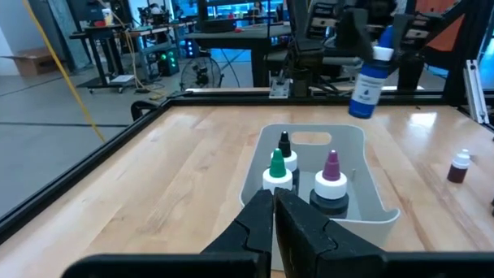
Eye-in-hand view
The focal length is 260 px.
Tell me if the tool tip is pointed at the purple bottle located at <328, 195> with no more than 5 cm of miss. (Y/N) N
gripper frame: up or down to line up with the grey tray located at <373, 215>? Move down.
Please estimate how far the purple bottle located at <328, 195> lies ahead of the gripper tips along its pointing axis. About 10.9 cm.
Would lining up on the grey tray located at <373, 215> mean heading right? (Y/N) Y
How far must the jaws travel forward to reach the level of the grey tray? Something like 14.5 cm.
